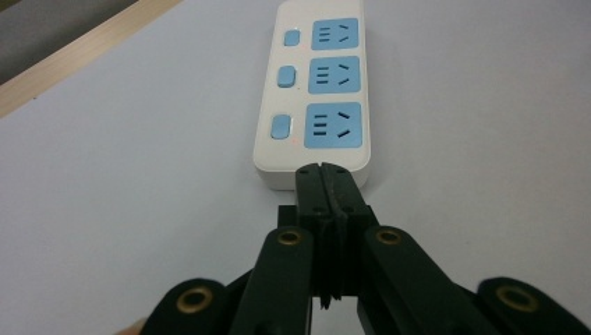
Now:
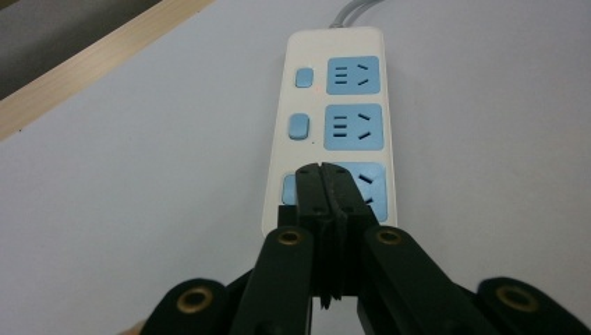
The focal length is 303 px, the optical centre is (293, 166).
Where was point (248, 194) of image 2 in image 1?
[243, 141]
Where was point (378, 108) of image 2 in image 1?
[356, 59]
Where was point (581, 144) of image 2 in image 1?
[537, 89]
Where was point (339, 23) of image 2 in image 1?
out of view
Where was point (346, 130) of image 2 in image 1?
[327, 78]
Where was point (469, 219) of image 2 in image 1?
[437, 153]
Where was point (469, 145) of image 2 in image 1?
[439, 94]
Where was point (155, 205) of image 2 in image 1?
[159, 153]
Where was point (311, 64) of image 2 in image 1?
[298, 27]
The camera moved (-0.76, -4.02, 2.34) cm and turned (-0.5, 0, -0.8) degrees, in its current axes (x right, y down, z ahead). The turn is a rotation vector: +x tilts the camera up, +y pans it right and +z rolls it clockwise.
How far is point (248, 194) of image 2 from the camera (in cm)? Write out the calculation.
Same point in image 1: (243, 141)
Lens distortion: small
Corrected for the turn = (243, 141) rotated by (0.5, 0, 0.8) degrees = (243, 138)
Parallax in y = 138 − 194 = -56 px
Pixels from centre = 138 − 166 = -28 px
Depth = (focal length × move down − pixels from centre × move ahead) ÷ parallax = (303 × (-4.02) − (-28) × 2.34) ÷ (-56) = (-1218.06 − (-65.52)) ÷ (-56) = -1152.54 ÷ (-56) = 20.6 cm
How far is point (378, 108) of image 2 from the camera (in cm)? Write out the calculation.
Same point in image 1: (356, 59)
Lens distortion: small
Corrected for the turn = (356, 59) rotated by (0.5, 0, 0.8) degrees = (358, 57)
Parallax in y = 57 − 108 = -51 px
Pixels from centre = 57 − 166 = -109 px
Depth = (focal length × move down − pixels from centre × move ahead) ÷ parallax = (303 × (-4.02) − (-109) × 2.34) ÷ (-51) = (-1218.06 − (-255.06)) ÷ (-51) = -963 ÷ (-51) = 18.9 cm
